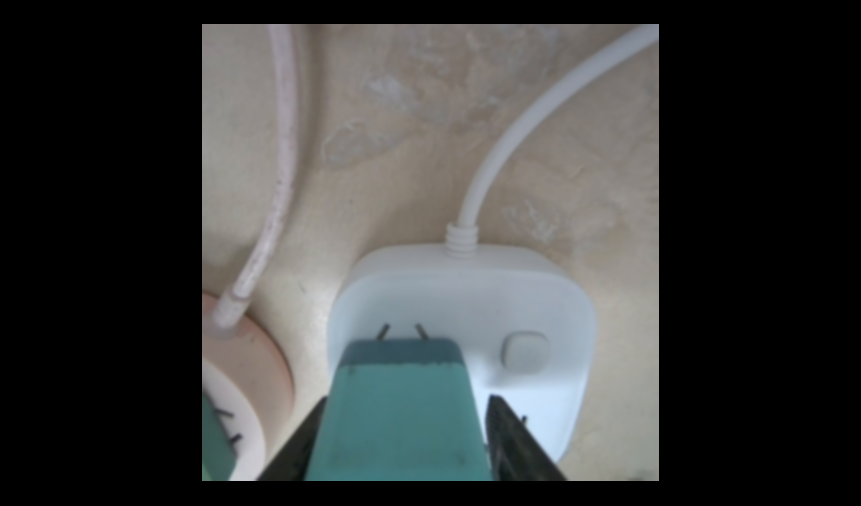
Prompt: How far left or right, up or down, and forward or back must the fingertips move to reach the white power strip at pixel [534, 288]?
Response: 0.042 m right, 0.037 m up, 0.017 m forward

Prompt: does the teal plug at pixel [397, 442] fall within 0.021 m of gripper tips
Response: no

